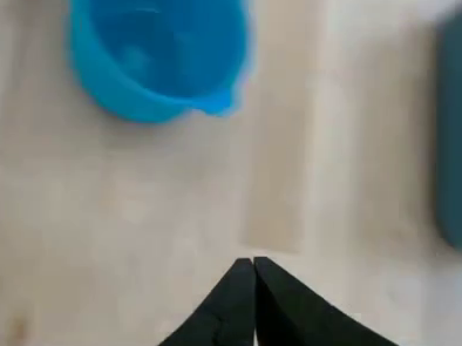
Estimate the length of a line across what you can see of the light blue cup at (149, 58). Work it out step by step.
Physical size ≈ 8.8 cm
Opposite edges: (72, 58), (244, 58)
Size in the image = 244 − 72 = 172 px
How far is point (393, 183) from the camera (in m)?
0.31
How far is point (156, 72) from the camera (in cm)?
22.0
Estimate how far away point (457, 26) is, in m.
0.34
